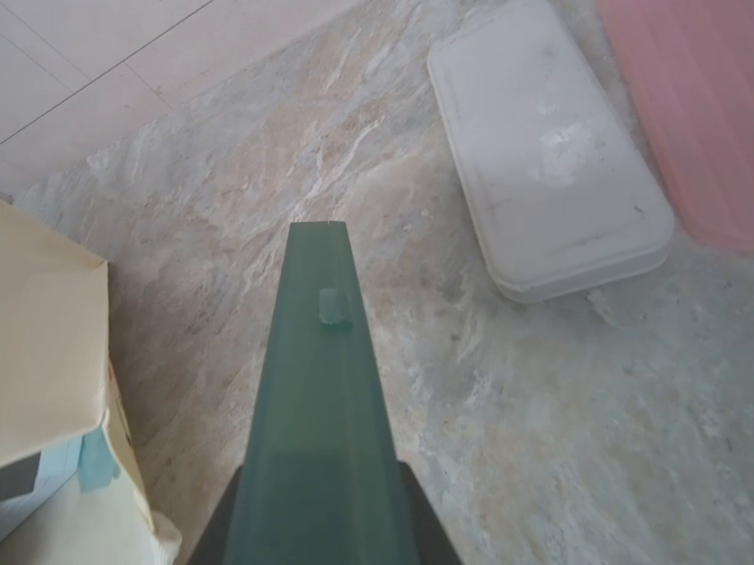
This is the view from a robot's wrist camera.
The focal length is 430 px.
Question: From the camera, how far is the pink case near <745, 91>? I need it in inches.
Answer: Approximately 9.4 inches.

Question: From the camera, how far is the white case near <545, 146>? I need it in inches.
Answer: Approximately 10.3 inches.

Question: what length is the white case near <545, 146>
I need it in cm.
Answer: Approximately 19.8 centimeters.

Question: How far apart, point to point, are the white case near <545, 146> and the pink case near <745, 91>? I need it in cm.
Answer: Approximately 10.5 centimeters.

